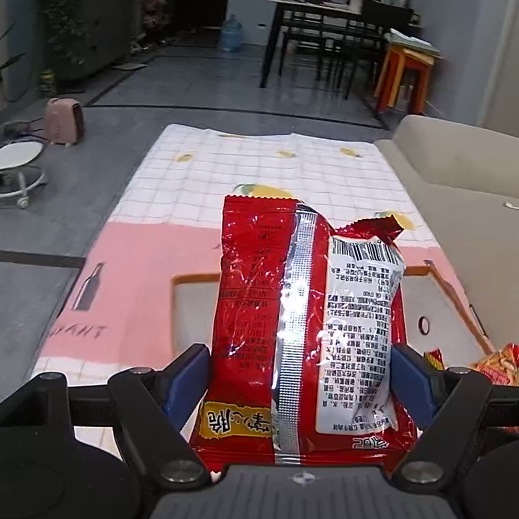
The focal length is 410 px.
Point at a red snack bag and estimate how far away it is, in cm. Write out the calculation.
Pixel: (308, 323)
Opposite edges: (213, 333), (404, 333)
Apparent size = 404 - 213 = 191 px
Physical size ≈ 7.0 cm
Depth = focal length · physical size / apparent size = 410 · 7.0 / 191 = 15.0 cm
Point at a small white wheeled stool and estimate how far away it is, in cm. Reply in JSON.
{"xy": [16, 157], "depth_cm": 124.7}
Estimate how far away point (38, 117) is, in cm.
203.2
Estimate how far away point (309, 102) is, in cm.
292.7
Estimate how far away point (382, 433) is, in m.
0.131
